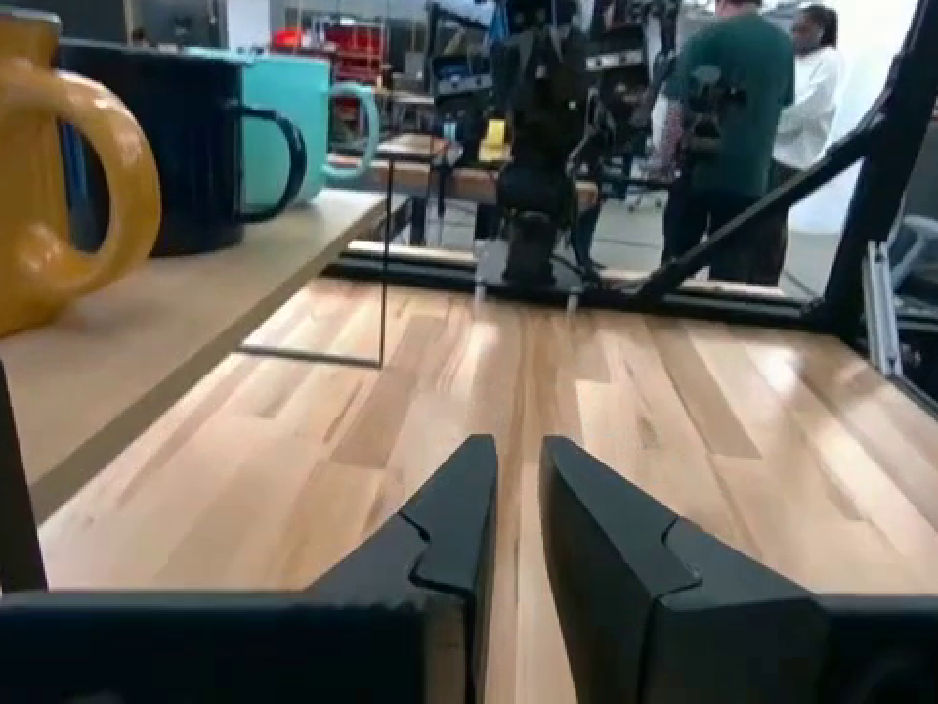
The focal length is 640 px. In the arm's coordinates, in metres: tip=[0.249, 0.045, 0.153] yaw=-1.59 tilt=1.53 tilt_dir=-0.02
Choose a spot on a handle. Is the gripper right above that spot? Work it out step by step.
Handle: at (67, 272)
Where the gripper would land: below the image
Gap right in the image ≈ -0.140 m
Gap up in the image ≈ 0.101 m
Image right, in the arm's axes = (cos(yaw), sin(yaw)) = (cos(-1.59), sin(-1.59)) = (-0.019, -1.000)
Image up, in the arm's axes = (-sin(yaw), cos(yaw)) = (1.000, -0.019)
Move = gap right × image right + gap up × image up = -0.140 × (-0.019, -1.000) + 0.101 × (1.000, -0.019) = (0.104, 0.138) m
Goal = tip + move = (0.249, 0.045) + (0.104, 0.138) = (0.353, 0.183) m
Length of the move = √(0.104² + 0.138²) = 0.173 m
Lined up (within 0.02 m)? 0.173 ≥ 0.02, so no
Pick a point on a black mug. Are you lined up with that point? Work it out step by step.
Black mug: at (176, 88)
Where the gripper would land: below the image
Gap right in the image ≈ -0.143 m
Gap up in the image ≈ 0.202 m
Image right, in the arm's axes = (cos(yaw), sin(yaw)) = (cos(-1.59), sin(-1.59)) = (-0.019, -1.000)
Image up, in the arm's axes = (-sin(yaw), cos(yaw)) = (1.000, -0.019)
Move = gap right × image right + gap up × image up = -0.143 × (-0.019, -1.000) + 0.202 × (1.000, -0.019) = (0.205, 0.139) m
Goal = tip + move = (0.249, 0.045) + (0.205, 0.139) = (0.454, 0.184) m
Length of the move = √(0.205² + 0.139²) = 0.248 m
Lined up (within 0.02 m)? 0.248 ≥ 0.02, so no
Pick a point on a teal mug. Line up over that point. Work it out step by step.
Teal mug: at (290, 87)
Where the gripper would land: below the image
Gap right in the image ≈ -0.128 m
Gap up in the image ≈ 0.330 m
Image right, in the arm's axes = (cos(yaw), sin(yaw)) = (cos(-1.59), sin(-1.59)) = (-0.019, -1.000)
Image up, in the arm's axes = (-sin(yaw), cos(yaw)) = (1.000, -0.019)
Move = gap right × image right + gap up × image up = -0.128 × (-0.019, -1.000) + 0.330 × (1.000, -0.019) = (0.332, 0.122) m
Goal = tip + move = (0.249, 0.045) + (0.332, 0.122) = (0.581, 0.167) m
Length of the move = √(0.332² + 0.122²) = 0.354 m
Lined up before the move (within 0.02 m)? 0.354 ≥ 0.02, so no
